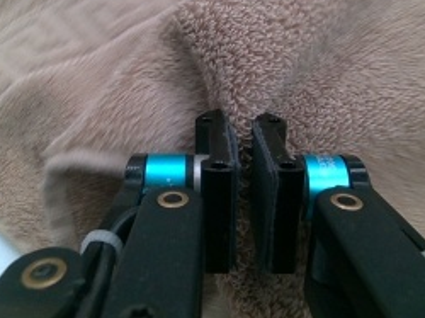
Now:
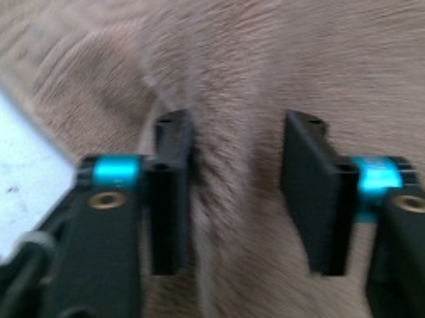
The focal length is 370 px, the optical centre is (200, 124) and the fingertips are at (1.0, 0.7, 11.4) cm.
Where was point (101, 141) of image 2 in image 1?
[32, 207]
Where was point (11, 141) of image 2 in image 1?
out of view
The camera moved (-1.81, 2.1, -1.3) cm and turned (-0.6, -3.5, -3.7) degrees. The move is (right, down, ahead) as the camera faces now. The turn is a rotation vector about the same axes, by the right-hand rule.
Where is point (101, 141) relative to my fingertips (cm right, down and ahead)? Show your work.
Match in image 1: (32, 207)
Lens distortion: small
Without the rotation = (32, 207) rotated by (0.6, 3.5, 3.7) degrees = (54, 191)
Disparity in y = 191 - 141 = 50 px
Pixels from centre = 191 - 124 = 67 px
Depth = (focal length * move down - pixels from centre * move ahead) / disparity = (370 * 2.1 - 67 * (-1.3)) / 50 = (777 - (-87.1)) / 50 = 864.1 / 50 = 17.3 cm
Right of the camera = (x - centre x) * depth / focal length = (101 - 200) * 17.3 / 370 = -4.6 cm
Down from the camera = (y - centre y) * depth / focal length = (141 - 124) * 17.3 / 370 = 0.8 cm
Offset = (right, down, depth) - fingertips = (-4.6, 0.8, 17.3) - (1.0, 0.7, 11.4) = (-5.6, 0.1, 5.9) cm
Would the fingertips close on that exact spot? no
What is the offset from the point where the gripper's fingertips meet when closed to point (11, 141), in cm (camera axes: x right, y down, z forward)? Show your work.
Match in image 1: out of view, so can't triangulate
Depth by eye: about 17.7 cm
Right of the camera = (x - centre x) * depth / focal length = (11 - 200) * 17.7 / 370 = -9.0 cm
Down from the camera = (y - centre y) * depth / focal length = (141 - 124) * 17.7 / 370 = 0.8 cm
Offset = (right, down, depth) - fingertips = (-9.0, 0.8, 17.7) - (1.0, 0.7, 11.4) = (-10.0, 0.1, 6.3) cm
Would the fingertips close on that exact spot? no
